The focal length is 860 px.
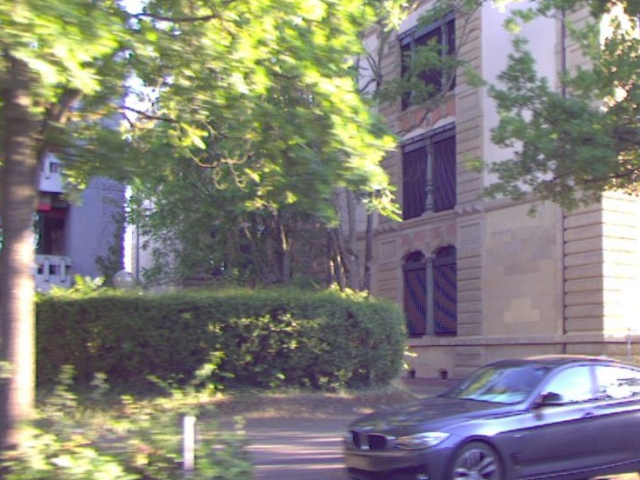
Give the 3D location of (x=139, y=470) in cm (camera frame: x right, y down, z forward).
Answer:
(-176, 218, 843)

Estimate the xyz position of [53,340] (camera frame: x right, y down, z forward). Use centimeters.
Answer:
(-558, 206, 1858)

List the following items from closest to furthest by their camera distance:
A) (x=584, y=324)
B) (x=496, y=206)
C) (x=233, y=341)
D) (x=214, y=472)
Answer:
(x=214, y=472) → (x=233, y=341) → (x=584, y=324) → (x=496, y=206)

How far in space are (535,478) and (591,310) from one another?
59.0 ft

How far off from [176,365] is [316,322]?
3.05m

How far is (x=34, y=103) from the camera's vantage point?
25.9 ft

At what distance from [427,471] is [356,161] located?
2958 millimetres

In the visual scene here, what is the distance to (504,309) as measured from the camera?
3058 centimetres

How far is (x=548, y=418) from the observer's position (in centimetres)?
897

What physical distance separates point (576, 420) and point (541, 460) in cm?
62

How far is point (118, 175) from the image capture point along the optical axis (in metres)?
8.96

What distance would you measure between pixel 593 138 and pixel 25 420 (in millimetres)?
8606

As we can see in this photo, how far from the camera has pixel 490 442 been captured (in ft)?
28.1

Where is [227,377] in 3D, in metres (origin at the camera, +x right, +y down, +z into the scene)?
(-1.92, 2.78, 18.02)

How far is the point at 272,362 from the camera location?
60.1ft

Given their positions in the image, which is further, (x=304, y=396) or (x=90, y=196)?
(x=90, y=196)

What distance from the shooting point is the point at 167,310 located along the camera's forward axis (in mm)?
17784

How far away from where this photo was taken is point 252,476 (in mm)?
9601

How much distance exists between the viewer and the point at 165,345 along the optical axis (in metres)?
17.7

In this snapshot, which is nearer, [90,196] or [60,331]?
[60,331]

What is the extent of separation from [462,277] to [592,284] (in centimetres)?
681

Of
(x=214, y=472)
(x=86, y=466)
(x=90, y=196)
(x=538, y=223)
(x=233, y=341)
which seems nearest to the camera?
(x=86, y=466)

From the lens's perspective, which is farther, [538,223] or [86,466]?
[538,223]
